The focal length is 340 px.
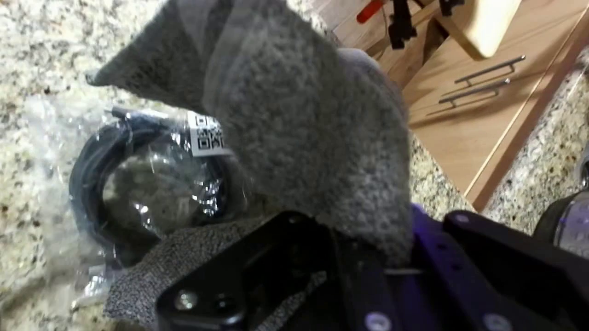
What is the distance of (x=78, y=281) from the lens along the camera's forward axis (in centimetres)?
29.1

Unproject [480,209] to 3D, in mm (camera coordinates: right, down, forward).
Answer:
(286, 67, 525)

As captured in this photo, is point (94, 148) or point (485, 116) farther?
point (485, 116)

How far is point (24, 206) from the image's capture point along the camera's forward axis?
28.2 cm

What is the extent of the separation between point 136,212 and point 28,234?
0.273ft

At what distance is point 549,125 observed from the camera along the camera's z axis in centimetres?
56.5

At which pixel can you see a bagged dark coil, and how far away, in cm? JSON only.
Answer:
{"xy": [92, 183], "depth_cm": 28.1}

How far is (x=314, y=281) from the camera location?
0.125m

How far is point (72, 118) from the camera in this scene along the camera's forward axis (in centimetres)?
29.9

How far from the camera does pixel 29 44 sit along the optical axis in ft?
0.952

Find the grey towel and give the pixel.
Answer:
(313,120)

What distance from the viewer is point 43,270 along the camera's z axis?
283 mm

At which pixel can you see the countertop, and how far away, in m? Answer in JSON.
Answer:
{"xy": [50, 55], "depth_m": 0.296}

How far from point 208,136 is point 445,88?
3.181 feet

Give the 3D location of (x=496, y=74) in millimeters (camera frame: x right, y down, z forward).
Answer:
(524, -243, 884)

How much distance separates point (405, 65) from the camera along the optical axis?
4.778 feet

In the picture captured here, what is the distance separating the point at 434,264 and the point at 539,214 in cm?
56.3

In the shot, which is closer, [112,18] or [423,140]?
[112,18]

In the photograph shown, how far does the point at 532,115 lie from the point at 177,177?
643 mm
